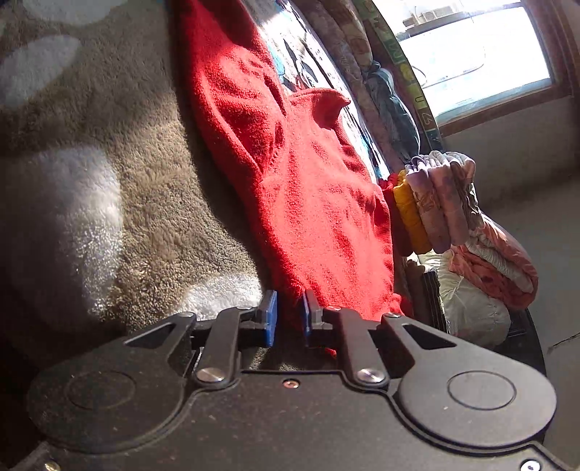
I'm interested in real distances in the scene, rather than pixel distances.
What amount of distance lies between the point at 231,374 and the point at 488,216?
7.775ft

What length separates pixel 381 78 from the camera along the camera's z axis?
1167 mm

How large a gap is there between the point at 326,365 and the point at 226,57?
0.845 ft

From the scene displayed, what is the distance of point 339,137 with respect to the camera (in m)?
0.432

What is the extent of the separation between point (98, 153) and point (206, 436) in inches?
4.34

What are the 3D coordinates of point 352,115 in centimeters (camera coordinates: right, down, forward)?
(19.7, -37.7, 79.5)

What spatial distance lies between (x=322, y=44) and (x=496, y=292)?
1388 mm

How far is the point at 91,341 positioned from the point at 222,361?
0.052 metres

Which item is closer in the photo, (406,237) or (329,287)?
(329,287)

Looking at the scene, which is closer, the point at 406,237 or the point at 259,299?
the point at 259,299

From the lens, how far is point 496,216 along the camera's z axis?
173.1cm

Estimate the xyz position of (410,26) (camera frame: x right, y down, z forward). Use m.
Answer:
(0.824, -1.438, 1.328)

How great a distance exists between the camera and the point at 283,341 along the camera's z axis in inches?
6.22

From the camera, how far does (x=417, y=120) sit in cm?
160.5

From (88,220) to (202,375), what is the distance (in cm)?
7.2

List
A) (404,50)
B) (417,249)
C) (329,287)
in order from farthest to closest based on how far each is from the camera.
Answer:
(404,50), (417,249), (329,287)

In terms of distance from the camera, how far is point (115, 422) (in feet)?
0.125

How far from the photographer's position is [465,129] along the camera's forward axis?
1576 mm

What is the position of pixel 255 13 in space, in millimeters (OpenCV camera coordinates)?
(-60, -366, 337)

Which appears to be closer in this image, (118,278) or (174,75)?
(118,278)

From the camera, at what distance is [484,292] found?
0.940m

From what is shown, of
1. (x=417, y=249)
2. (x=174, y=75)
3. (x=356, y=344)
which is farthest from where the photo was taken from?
(x=417, y=249)

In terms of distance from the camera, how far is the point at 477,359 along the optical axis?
5.9 cm
